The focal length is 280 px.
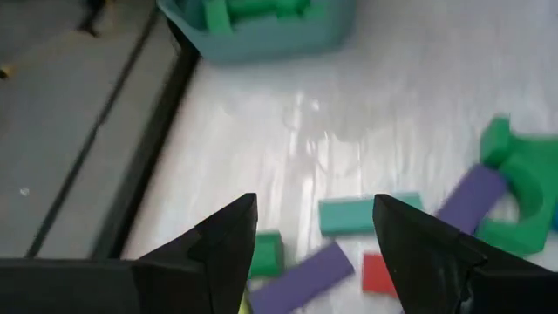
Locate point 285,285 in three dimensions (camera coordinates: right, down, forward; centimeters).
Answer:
(0.3, 8.8, 19.7)

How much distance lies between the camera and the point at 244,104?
12.14 inches

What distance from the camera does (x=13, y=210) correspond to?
4.868 feet

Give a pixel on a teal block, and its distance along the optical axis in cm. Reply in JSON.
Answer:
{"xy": [357, 215], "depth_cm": 20.9}

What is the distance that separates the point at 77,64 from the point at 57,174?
94.2cm

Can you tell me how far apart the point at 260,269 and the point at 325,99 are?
6.84 inches

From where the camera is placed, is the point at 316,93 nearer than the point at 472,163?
No

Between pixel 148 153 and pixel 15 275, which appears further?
pixel 148 153

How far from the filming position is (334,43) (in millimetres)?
309

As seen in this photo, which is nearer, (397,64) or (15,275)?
(15,275)

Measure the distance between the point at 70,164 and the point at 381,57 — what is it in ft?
5.905

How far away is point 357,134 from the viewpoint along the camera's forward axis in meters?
0.259

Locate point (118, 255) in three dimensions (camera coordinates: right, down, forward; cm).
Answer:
(-14.8, 8.7, 25.4)

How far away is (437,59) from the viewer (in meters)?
0.278

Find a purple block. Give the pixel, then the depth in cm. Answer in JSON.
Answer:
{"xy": [300, 278], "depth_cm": 19.7}

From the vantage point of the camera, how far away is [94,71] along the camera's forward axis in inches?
76.49

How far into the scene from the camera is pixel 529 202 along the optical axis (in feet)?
0.602

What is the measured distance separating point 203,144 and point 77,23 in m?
2.844

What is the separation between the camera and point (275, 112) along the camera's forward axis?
293mm
